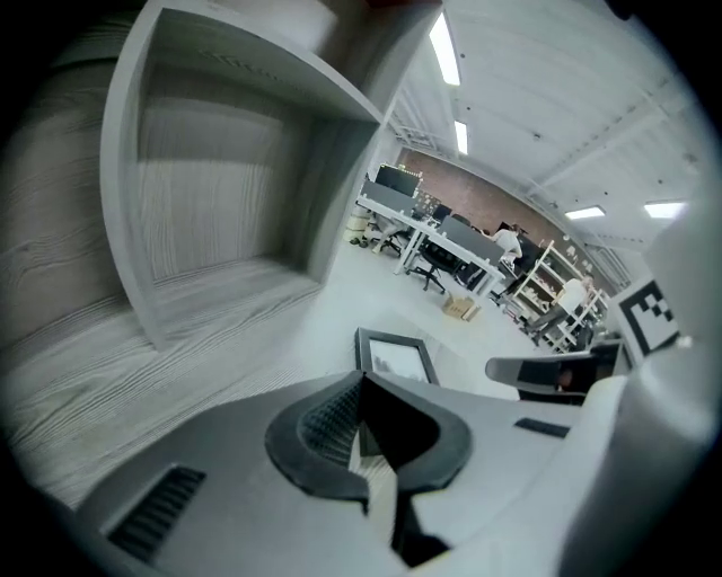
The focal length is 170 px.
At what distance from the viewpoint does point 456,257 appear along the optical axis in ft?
7.540

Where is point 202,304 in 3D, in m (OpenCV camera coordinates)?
(-0.199, 0.019, 0.173)

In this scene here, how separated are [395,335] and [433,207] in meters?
2.437

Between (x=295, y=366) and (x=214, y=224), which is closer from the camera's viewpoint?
(x=295, y=366)

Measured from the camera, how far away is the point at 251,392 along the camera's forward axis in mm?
128

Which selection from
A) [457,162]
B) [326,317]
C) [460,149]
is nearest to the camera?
[326,317]

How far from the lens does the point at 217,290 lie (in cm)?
20.1

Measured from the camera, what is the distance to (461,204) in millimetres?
3799

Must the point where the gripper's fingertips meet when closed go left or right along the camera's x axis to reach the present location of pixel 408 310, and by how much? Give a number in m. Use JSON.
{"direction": "right", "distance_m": 0.539}

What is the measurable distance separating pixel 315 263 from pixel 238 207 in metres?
0.157

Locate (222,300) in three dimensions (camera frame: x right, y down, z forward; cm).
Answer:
(-18.1, 1.4, 19.3)

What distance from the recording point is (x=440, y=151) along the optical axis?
3.437 metres

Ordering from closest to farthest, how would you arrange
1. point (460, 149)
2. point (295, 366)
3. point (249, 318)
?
point (295, 366) → point (249, 318) → point (460, 149)

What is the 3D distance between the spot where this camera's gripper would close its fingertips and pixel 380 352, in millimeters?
110

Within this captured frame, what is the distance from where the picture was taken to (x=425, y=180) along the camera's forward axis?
397.5 cm

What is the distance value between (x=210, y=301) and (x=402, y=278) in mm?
2358

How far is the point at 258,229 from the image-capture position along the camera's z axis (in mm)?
267

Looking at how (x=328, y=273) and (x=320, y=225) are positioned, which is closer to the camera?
(x=320, y=225)

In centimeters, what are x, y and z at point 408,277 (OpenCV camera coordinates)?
(76.1, -18.9, 252.5)

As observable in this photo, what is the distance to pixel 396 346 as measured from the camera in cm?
23.1

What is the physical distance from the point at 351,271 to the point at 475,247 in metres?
1.527

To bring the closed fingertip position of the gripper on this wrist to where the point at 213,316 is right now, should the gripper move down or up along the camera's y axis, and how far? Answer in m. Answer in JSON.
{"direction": "up", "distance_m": 0.022}

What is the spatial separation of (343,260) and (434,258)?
1288 mm

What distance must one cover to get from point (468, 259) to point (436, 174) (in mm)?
3461

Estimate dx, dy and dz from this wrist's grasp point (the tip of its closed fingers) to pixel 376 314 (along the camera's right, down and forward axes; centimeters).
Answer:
(2.2, -1.0, 18.2)

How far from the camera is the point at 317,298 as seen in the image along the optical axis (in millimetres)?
271

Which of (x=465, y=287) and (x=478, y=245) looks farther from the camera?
(x=465, y=287)
